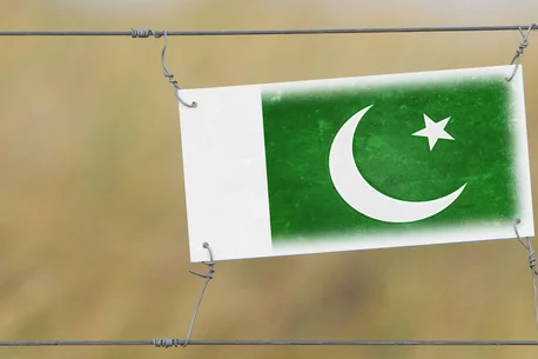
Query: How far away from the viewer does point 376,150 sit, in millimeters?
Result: around 713 mm
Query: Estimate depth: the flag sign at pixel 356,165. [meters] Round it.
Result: around 0.71 m
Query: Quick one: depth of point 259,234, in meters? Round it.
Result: around 0.71 m
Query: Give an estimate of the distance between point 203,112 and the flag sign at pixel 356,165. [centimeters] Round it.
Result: around 10 cm
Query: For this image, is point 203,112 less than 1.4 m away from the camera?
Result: yes
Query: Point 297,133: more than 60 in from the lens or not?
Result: no
